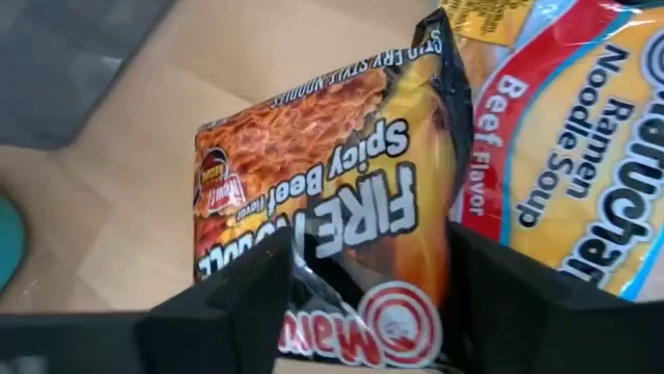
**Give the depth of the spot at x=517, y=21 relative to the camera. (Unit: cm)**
12.0 centimetres

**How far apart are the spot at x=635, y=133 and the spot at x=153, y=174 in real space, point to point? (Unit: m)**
0.224 metres

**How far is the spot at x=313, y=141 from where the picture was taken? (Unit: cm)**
10.9 centimetres

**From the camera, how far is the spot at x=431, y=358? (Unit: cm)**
8.1 centimetres

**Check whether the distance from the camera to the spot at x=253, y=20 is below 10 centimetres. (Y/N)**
N

